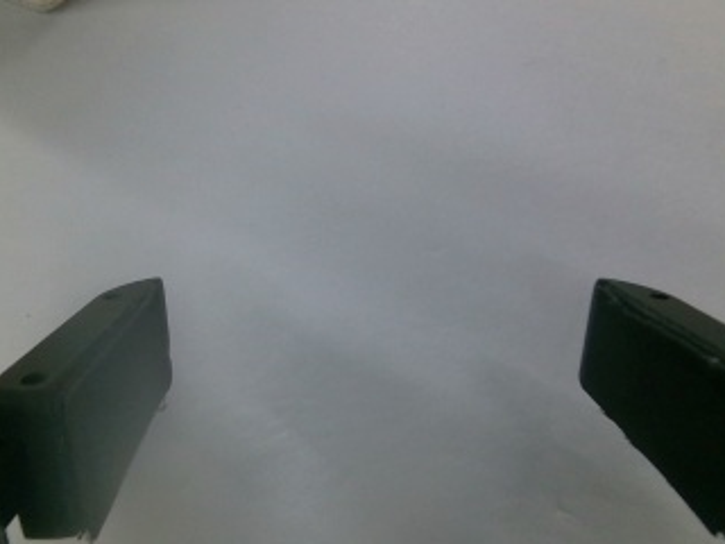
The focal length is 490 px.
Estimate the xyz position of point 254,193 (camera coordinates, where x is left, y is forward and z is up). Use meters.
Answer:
(0.033, 0.150, 0.024)

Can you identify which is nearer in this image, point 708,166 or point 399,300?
point 399,300

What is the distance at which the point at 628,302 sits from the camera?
8.5cm

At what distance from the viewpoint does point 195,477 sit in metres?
0.11

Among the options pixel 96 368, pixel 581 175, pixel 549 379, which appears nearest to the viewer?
pixel 96 368

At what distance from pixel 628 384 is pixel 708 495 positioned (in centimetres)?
1.8

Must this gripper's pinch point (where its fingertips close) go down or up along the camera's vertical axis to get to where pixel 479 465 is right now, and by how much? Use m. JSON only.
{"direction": "down", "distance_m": 0.039}

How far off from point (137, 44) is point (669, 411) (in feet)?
0.65

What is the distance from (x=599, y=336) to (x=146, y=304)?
81 millimetres

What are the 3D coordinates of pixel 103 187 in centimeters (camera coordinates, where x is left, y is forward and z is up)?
(8.2, 15.0, 2.7)

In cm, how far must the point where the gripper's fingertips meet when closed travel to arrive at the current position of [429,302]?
2.8

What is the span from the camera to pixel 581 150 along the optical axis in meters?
0.16

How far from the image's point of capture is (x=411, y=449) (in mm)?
118

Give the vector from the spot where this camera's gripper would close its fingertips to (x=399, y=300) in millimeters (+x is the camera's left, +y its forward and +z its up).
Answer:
(-9, 22, -1)

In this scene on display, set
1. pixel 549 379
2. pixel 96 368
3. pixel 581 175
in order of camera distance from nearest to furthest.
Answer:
pixel 96 368 → pixel 549 379 → pixel 581 175

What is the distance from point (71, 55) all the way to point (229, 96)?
2.63 inches

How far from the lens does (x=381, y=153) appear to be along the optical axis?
0.518ft

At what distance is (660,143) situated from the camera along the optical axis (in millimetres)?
162

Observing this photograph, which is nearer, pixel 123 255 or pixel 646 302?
pixel 646 302

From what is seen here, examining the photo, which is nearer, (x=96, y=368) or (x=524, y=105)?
(x=96, y=368)

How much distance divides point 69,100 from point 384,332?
0.14 m

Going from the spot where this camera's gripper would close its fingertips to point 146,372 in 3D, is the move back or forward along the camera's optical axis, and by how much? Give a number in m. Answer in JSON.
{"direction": "back", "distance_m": 0.028}

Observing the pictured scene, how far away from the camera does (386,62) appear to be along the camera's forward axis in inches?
6.96

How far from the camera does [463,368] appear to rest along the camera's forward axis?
0.13m

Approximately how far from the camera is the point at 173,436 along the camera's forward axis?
117 mm

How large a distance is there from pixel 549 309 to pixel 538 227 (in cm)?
2.6

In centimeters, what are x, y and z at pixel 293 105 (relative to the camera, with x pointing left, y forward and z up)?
(2.4, 16.7, 5.7)
